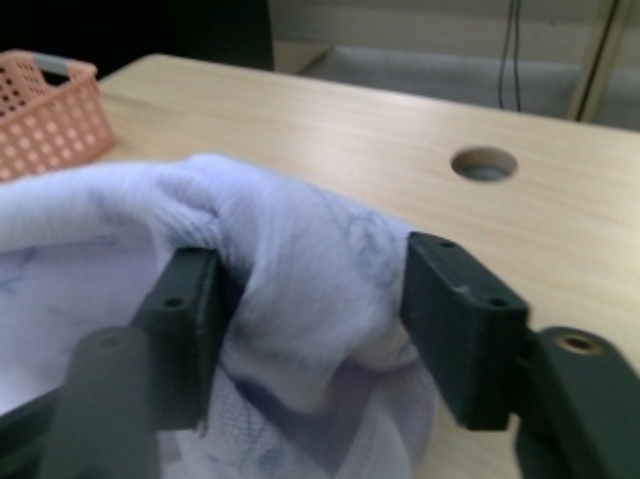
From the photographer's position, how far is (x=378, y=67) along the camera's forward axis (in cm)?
178.5

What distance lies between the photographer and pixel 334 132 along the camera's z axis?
43.0cm

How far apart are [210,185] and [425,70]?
5.578ft

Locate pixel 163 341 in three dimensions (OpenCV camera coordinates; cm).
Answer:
(-2.5, 1.7, 7.0)

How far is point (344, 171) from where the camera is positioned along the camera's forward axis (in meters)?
0.382

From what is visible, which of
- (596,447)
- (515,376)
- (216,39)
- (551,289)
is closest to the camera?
(596,447)

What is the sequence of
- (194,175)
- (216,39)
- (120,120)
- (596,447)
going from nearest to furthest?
(596,447)
(194,175)
(120,120)
(216,39)

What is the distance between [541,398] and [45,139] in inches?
18.64

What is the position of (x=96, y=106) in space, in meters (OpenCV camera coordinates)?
(-0.237, -0.142, 0.446)

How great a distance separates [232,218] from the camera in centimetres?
9.3

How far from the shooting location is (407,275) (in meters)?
0.101

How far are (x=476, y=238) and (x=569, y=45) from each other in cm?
121.7

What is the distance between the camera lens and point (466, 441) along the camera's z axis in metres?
0.215

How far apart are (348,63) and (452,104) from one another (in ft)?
5.227

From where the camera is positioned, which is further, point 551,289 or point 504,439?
point 551,289

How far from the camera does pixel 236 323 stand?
93mm

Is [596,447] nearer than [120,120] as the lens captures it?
Yes

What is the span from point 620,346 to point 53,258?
0.266 m

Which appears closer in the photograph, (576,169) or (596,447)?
(596,447)

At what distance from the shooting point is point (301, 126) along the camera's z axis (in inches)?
17.61

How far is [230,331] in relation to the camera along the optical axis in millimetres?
94

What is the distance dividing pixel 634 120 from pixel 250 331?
1.640 m

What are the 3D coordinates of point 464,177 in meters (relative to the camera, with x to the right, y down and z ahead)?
(0.113, -0.049, 0.363)
